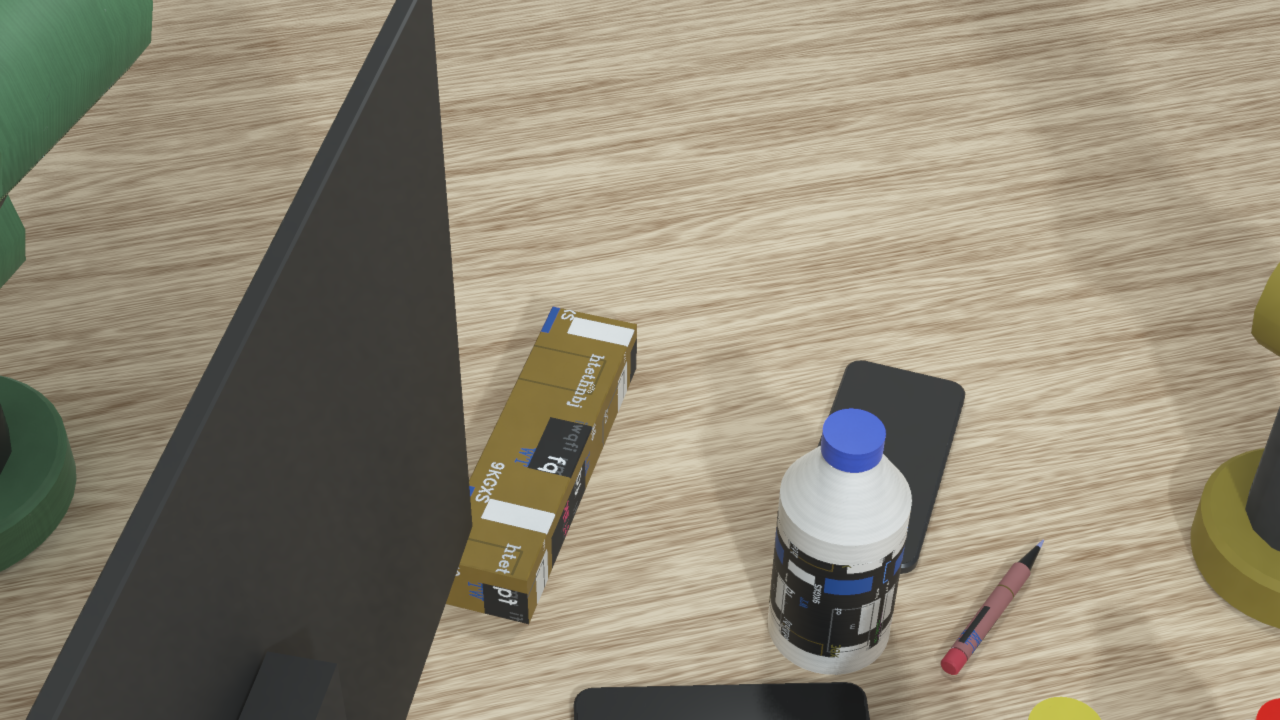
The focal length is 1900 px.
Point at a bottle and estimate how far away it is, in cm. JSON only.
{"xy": [838, 548], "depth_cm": 91.9}
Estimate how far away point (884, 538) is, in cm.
91.9
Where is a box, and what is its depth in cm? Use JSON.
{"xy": [542, 460], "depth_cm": 104.3}
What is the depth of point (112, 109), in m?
1.324
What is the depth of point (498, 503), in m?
1.020
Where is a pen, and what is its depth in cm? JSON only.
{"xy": [989, 613], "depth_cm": 100.6}
